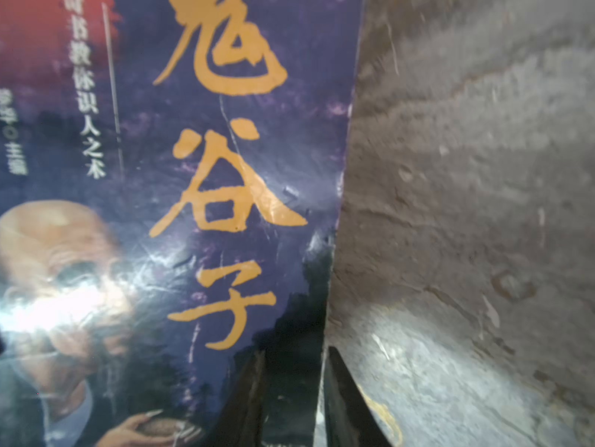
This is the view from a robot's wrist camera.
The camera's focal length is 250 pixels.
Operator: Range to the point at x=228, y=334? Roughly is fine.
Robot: 4 in
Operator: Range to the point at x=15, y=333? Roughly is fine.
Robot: 3 in
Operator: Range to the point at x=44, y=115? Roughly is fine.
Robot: 3 in
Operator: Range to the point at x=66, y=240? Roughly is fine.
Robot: 3 in
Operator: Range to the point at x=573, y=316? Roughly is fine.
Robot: 4 in
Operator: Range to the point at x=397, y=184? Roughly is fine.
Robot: 5 in
